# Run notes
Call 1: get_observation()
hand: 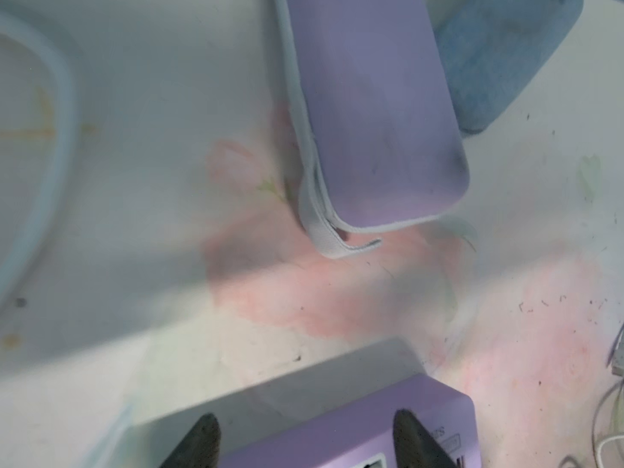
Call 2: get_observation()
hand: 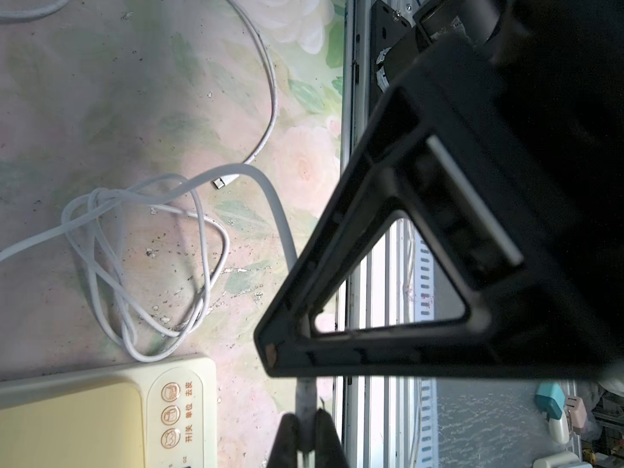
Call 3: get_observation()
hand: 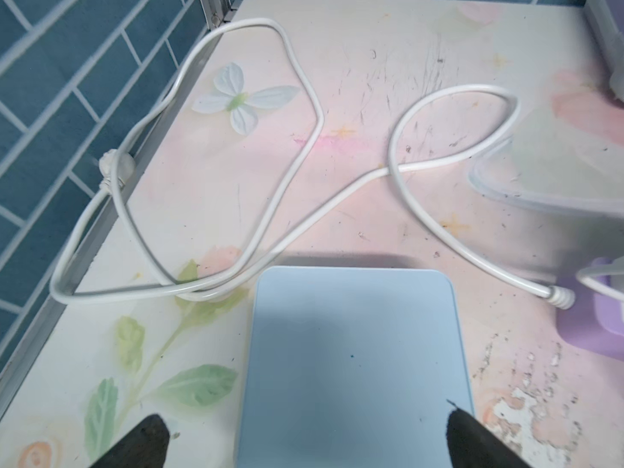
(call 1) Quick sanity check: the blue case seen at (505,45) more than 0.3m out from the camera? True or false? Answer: false
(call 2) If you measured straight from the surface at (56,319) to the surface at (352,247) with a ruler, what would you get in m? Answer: 0.205
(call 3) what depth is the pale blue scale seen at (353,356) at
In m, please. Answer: 0.163
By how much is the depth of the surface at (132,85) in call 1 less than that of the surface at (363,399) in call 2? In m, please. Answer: 0.181
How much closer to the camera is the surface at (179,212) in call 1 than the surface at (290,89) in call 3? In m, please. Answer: 0.202
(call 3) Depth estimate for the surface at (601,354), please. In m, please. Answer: 0.188
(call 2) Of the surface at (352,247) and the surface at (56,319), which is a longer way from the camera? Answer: surface at (56,319)
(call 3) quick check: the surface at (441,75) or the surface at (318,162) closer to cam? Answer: surface at (318,162)
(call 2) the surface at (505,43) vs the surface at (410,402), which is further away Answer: surface at (410,402)
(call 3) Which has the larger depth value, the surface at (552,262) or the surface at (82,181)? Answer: surface at (82,181)
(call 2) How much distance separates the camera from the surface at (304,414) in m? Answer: 0.086
